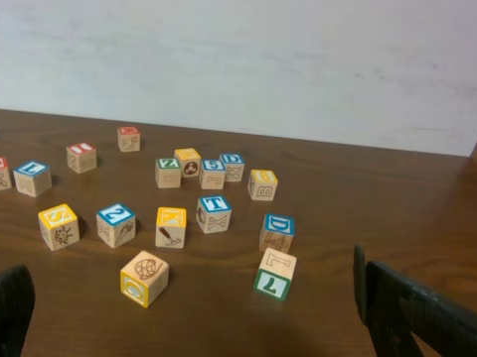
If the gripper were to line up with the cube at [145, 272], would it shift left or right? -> Left.
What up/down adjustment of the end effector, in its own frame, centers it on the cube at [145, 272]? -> Down 11.4cm.
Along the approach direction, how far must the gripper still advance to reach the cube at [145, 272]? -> 14.1cm.
